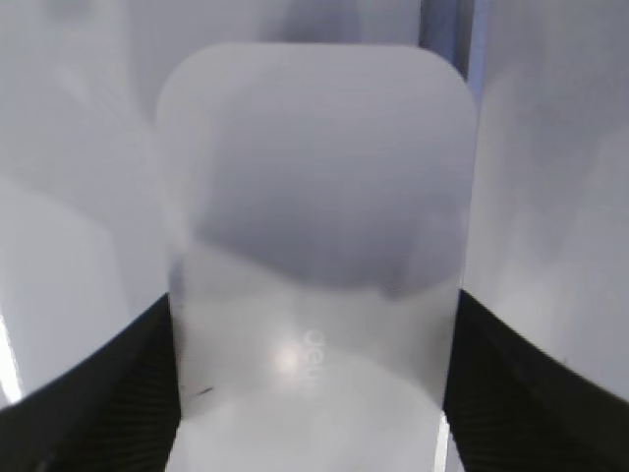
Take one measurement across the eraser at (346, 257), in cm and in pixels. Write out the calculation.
Actual span ≈ 5.9 cm
Opposite edges: (175, 257), (464, 257)
Span in the image = 464 - 175 = 289 px
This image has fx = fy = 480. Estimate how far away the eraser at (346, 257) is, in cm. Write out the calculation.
Distance = focal length · actual span / span in the image = 480 · 5.9 / 289 = 9.8 cm
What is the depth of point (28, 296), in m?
0.16
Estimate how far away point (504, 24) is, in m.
0.14
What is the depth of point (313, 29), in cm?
13.4
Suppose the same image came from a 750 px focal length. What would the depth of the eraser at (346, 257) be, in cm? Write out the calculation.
Distance = focal length · actual span / span in the image = 750 · 5.9 / 289 = 15.3 cm
